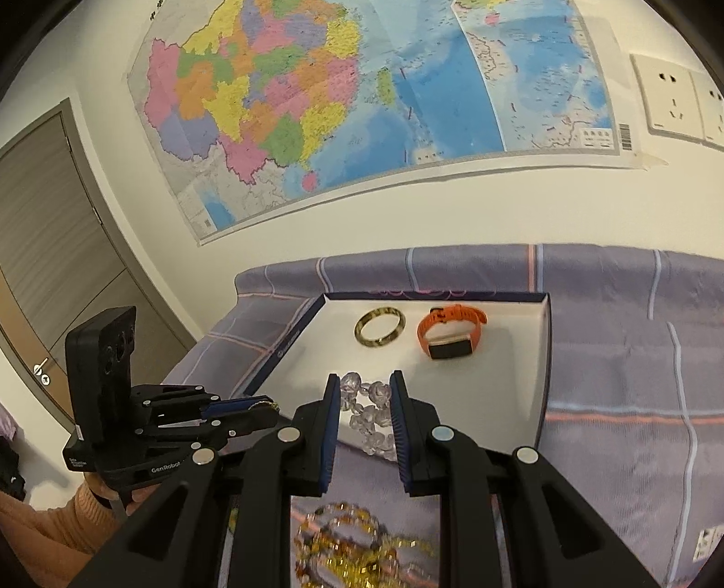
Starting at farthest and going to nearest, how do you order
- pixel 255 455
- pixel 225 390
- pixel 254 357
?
pixel 254 357 → pixel 225 390 → pixel 255 455

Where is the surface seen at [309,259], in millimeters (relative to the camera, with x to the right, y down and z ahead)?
(-95, -63, 504)

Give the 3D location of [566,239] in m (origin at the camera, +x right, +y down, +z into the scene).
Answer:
(0.239, -0.069, 0.261)

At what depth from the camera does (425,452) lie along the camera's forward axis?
0.066 m

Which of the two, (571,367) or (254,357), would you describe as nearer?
(571,367)

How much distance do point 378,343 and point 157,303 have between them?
4.602ft

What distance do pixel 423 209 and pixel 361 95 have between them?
0.549 feet

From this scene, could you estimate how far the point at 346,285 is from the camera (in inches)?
18.50

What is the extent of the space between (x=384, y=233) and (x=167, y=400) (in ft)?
1.124

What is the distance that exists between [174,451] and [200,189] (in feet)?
2.008

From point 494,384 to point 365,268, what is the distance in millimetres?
266

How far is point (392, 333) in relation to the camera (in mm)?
313

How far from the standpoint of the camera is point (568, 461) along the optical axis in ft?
0.440

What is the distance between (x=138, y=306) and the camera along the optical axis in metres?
1.104

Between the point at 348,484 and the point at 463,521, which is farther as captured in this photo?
the point at 348,484

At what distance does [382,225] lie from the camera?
39.4 cm

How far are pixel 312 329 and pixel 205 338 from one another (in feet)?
0.937

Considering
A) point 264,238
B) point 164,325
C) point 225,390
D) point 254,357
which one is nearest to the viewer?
point 225,390

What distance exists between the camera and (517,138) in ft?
0.747

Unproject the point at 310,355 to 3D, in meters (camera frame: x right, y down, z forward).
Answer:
(-0.066, 0.078, 0.349)

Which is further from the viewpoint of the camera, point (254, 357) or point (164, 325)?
point (164, 325)

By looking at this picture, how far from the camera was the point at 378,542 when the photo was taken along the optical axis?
143 mm

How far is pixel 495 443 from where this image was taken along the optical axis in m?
0.176
